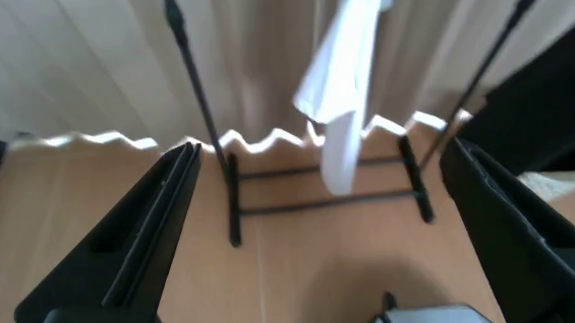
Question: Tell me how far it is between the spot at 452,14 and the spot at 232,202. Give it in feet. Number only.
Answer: 3

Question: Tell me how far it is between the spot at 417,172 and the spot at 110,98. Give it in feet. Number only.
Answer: 4

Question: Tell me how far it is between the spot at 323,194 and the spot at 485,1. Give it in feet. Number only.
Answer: 3

